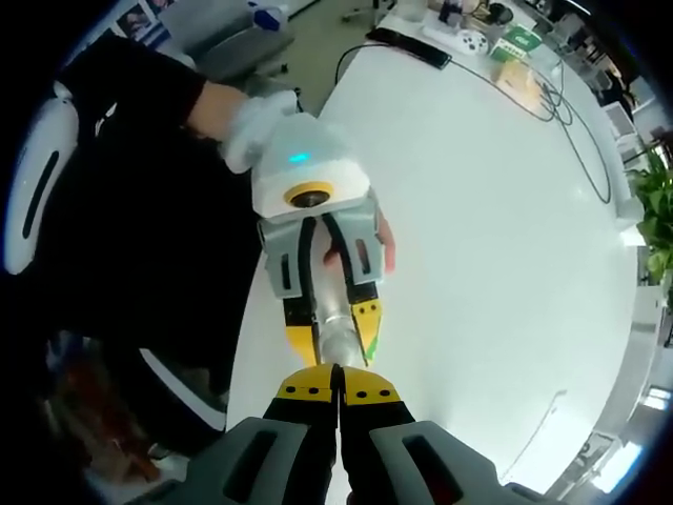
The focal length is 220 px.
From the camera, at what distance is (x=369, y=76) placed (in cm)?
25.1

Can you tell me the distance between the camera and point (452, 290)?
0.233 metres

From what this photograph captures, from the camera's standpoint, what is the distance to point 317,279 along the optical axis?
0.750 ft

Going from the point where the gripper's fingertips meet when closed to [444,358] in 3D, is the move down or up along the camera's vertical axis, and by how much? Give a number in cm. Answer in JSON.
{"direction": "down", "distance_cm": 5.9}

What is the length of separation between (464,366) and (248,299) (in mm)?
267

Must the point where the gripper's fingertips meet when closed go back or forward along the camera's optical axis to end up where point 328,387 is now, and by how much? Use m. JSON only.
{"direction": "back", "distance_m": 0.047}

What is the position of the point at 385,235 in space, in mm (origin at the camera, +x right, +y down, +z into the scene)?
(31, -20, 175)

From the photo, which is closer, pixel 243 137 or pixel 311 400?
pixel 311 400

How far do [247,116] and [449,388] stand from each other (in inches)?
13.09

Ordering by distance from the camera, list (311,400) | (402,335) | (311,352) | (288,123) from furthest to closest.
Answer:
(402,335)
(311,352)
(288,123)
(311,400)

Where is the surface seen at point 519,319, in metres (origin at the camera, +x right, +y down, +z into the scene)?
(0.241, 0.082, 0.233)

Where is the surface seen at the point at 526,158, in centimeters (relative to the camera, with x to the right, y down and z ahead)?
(30.2, -17.1, 25.3)

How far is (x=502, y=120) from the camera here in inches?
10.12

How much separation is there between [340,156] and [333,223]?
0.226 ft

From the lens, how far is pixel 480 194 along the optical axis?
243 millimetres

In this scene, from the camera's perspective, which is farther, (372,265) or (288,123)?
(372,265)

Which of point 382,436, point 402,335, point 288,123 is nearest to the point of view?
point 382,436

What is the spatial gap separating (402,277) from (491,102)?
0.362 m

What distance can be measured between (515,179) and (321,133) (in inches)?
12.22

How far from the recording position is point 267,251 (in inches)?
6.44

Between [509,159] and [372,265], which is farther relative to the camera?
[509,159]

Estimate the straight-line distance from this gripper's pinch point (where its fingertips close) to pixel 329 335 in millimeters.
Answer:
46

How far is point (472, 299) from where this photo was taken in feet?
0.765

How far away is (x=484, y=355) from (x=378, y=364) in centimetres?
14.2

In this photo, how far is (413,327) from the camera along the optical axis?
0.229m

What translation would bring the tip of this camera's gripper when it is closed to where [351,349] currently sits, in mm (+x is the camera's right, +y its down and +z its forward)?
(-7, 10, 27)

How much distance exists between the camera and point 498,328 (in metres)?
0.232
